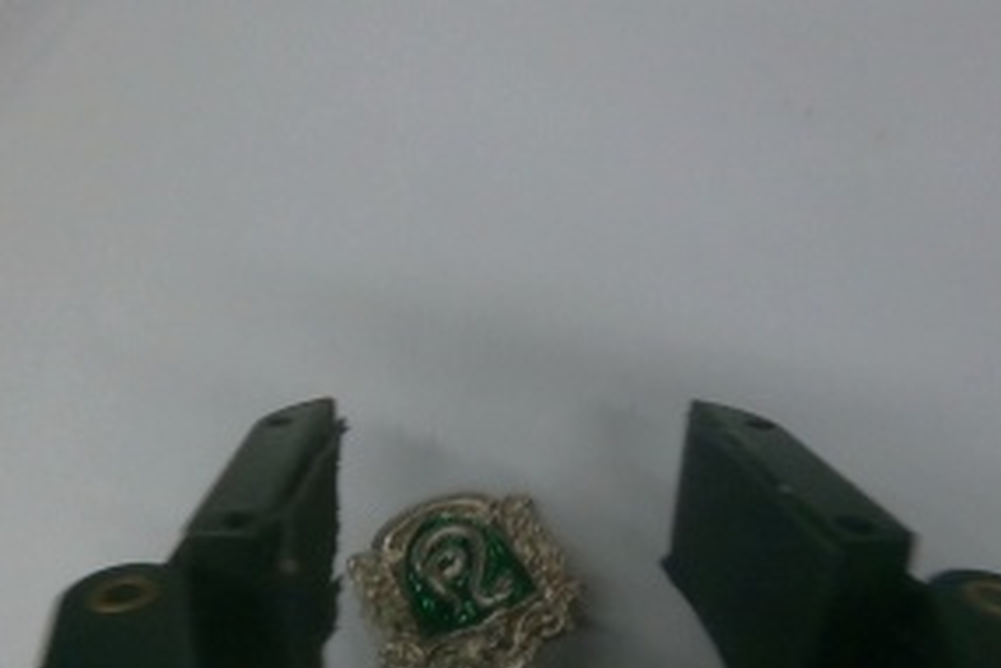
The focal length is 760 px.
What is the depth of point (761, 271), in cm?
14.9
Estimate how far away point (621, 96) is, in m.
0.17
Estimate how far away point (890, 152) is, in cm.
15.7
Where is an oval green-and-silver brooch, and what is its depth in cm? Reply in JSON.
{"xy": [467, 585], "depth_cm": 12.3}
